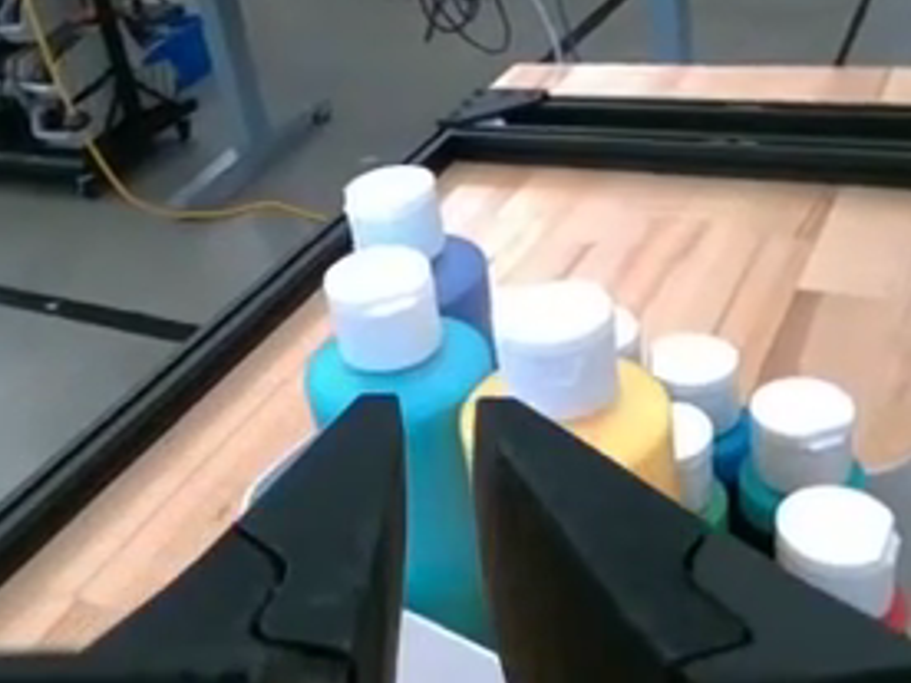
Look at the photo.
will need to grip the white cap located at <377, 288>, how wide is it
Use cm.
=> 2.6
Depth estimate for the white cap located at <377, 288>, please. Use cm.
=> 26.6
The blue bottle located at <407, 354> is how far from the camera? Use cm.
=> 26.8
